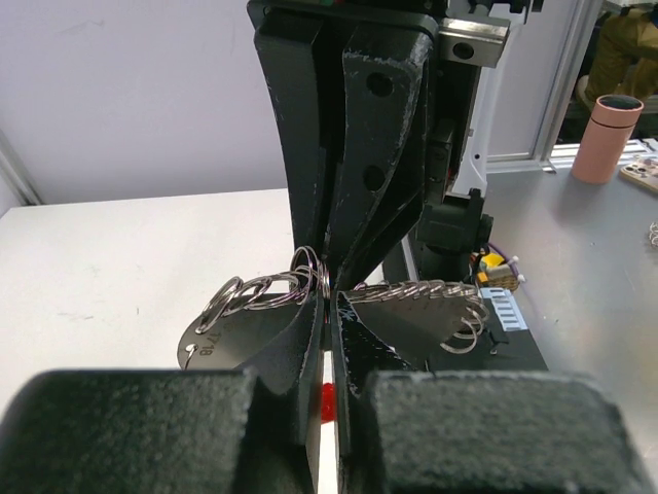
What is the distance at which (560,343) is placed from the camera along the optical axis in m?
0.47

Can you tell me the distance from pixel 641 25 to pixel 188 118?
6.259ft

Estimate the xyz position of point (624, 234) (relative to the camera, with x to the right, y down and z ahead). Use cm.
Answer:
(44.2, -2.9, 60.1)

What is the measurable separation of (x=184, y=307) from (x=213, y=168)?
0.33 meters

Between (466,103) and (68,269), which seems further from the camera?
(68,269)

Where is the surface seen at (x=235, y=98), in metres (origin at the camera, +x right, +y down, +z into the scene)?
(-0.166, -0.268, 0.696)

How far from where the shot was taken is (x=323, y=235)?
0.16 metres

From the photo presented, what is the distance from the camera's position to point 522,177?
28.55 inches

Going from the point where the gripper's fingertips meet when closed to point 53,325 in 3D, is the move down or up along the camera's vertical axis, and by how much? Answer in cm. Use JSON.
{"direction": "down", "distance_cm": 8.1}

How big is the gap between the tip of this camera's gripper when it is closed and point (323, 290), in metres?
0.006

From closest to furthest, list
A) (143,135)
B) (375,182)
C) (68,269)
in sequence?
1. (375,182)
2. (68,269)
3. (143,135)

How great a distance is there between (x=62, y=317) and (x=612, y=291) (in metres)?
0.74

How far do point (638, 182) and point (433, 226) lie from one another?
1.552ft

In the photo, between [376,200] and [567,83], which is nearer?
[376,200]

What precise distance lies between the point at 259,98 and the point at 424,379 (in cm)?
73.1

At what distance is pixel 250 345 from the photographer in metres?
0.15

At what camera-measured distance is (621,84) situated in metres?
1.85

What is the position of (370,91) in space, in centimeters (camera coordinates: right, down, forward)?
(1.2, -4.8, 12.0)

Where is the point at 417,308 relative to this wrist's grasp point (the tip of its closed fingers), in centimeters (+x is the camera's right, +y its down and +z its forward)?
(3.8, 0.6, 1.8)

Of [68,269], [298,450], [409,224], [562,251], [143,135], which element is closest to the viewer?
[298,450]

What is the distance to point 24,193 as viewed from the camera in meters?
0.79

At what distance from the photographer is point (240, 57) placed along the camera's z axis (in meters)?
0.65

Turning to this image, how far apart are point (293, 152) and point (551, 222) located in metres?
0.60

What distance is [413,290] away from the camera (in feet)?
0.56

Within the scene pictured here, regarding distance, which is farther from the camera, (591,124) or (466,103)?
(591,124)

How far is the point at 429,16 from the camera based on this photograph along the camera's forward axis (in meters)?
0.11

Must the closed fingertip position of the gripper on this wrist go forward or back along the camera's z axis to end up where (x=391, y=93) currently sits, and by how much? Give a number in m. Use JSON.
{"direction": "back", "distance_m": 0.032}
